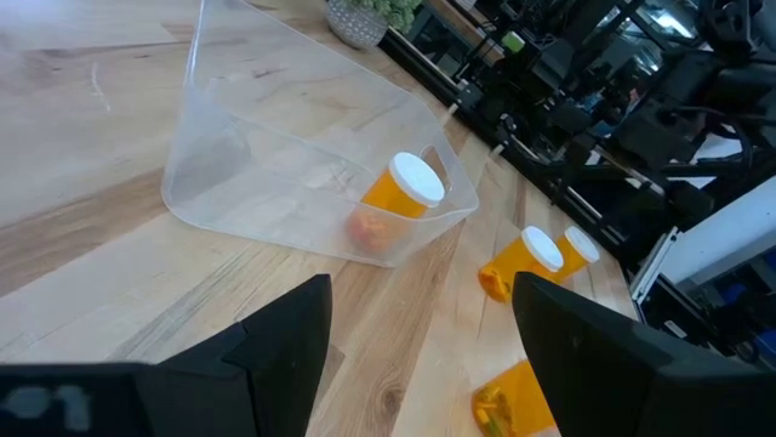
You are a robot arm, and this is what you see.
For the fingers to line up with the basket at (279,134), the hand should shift 11 cm left.
